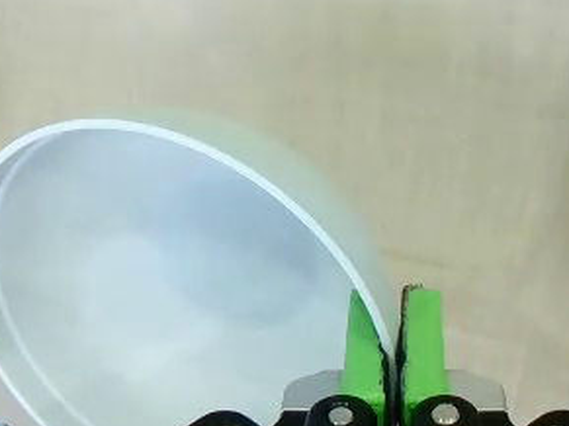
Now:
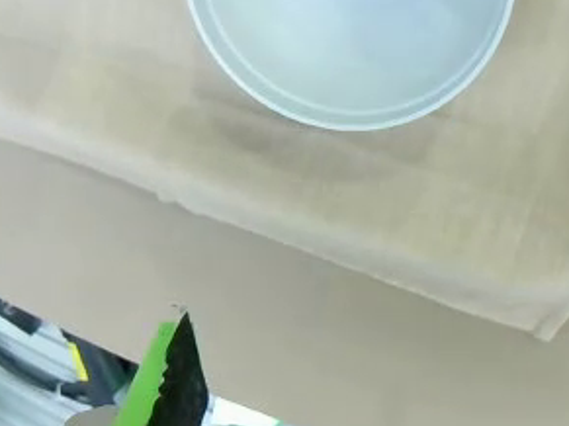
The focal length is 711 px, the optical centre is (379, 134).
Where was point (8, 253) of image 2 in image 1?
hidden
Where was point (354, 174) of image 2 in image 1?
hidden
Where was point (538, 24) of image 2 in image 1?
[502, 156]
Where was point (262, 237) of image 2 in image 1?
hidden
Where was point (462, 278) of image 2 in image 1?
hidden
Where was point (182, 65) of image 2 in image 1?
hidden
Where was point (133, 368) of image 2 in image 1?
out of view
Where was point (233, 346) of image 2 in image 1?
out of view
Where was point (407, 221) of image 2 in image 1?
hidden
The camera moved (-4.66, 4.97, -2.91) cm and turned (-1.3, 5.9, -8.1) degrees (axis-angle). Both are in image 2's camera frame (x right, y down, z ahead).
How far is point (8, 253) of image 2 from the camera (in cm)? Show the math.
Match in image 1: hidden, so can't triangulate
Estimated depth ≈ 39.1 cm
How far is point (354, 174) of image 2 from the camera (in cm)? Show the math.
Match in image 1: hidden, so can't triangulate
Estimated depth ≈ 30.4 cm
